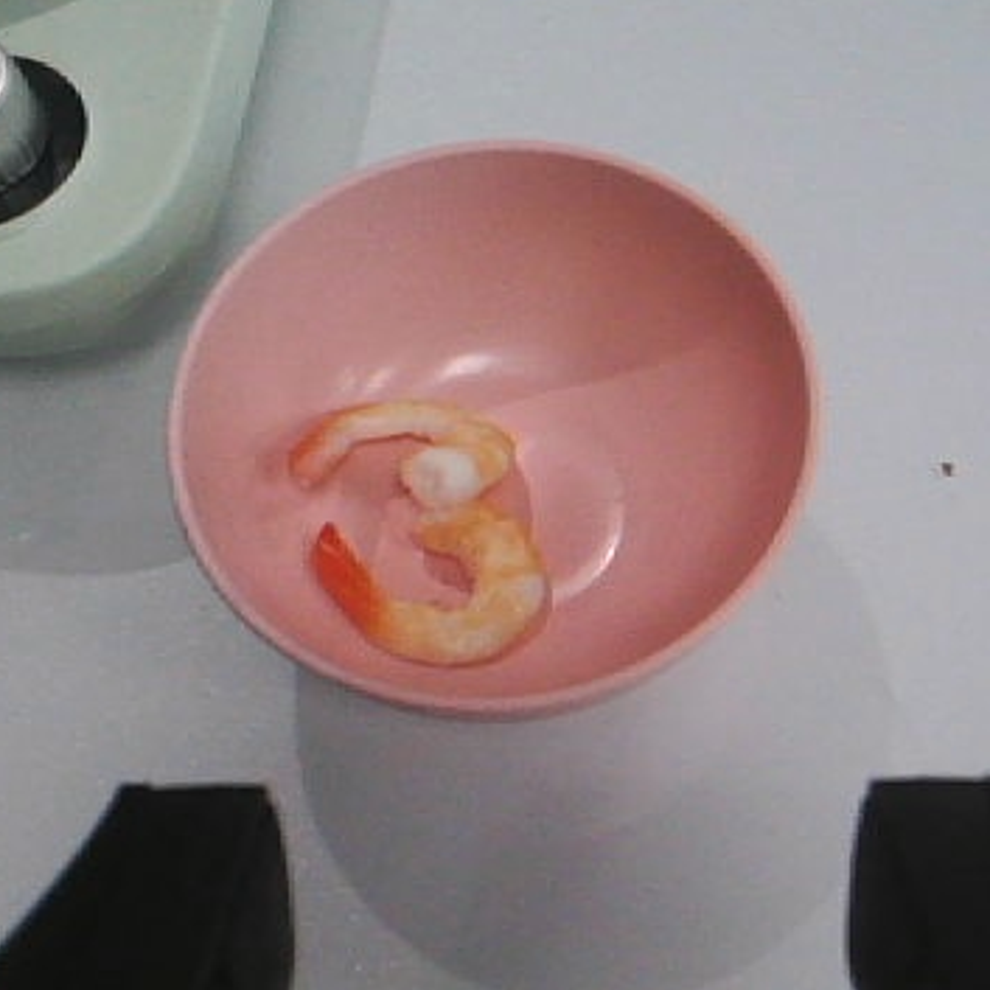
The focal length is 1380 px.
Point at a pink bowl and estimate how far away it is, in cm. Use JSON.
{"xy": [551, 290], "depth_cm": 33.6}
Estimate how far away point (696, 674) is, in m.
0.321
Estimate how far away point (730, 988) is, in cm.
29.1
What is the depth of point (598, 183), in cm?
31.6
